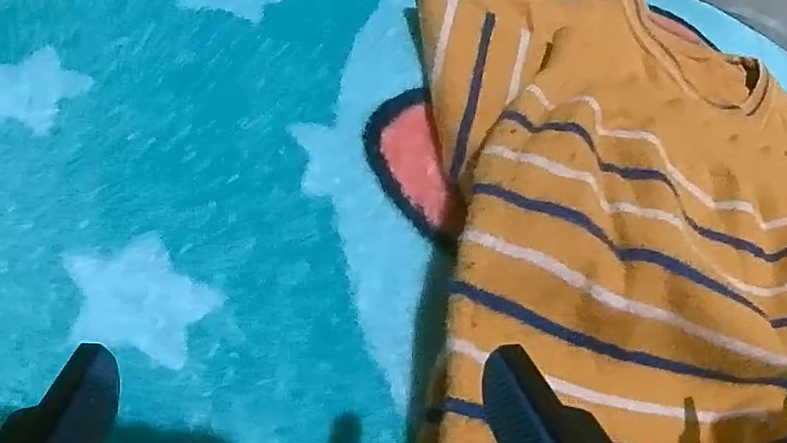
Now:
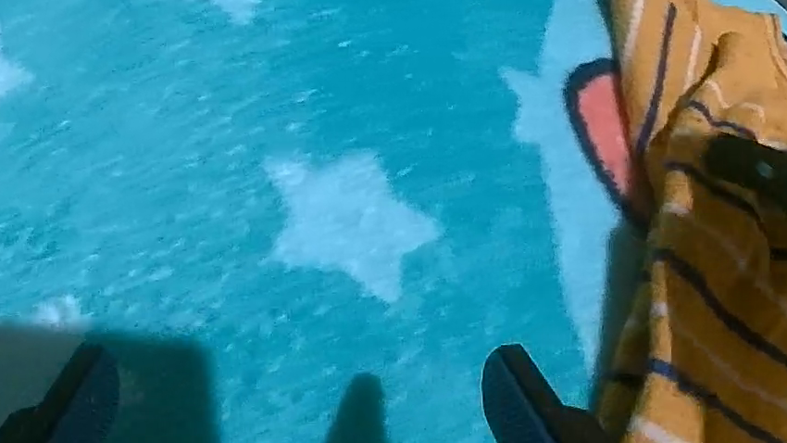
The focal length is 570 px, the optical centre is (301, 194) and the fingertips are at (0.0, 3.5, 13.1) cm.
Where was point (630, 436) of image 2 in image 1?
out of view
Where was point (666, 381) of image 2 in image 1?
[464, 419]
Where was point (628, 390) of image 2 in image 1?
[433, 430]
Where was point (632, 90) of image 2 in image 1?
[442, 115]
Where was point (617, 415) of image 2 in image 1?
out of view
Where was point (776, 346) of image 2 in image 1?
[641, 351]
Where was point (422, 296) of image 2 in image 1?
[206, 361]
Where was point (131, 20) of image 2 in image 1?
out of view
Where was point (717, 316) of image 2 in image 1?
[550, 335]
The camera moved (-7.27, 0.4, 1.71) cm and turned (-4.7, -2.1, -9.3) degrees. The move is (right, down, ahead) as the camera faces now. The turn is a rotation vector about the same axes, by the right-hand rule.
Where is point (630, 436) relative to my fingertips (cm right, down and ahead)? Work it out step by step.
Same point in image 1: out of view, so can't triangulate
Estimated depth ≈ 15.0 cm
Right of the camera ≈ 10.7 cm
Down from the camera ≈ 7.8 cm
From the fingertips = (right, down, depth) - fingertips = (10.7, 7.8, 15.0) - (0.0, 3.5, 13.1) = (10.7, 4.3, 1.9) cm
Between the fingers? no
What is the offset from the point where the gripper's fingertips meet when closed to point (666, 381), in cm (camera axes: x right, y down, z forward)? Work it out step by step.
Same point in image 1: (464, 419)
Lens distortion: too large to triangulate
Estimated depth ≈ 15.3 cm
Right of the camera ≈ 12.0 cm
Down from the camera ≈ 6.2 cm
From the fingertips = (right, down, depth) - fingertips = (12.0, 6.2, 15.3) - (0.0, 3.5, 13.1) = (12.0, 2.7, 2.2) cm
Between the fingers? no
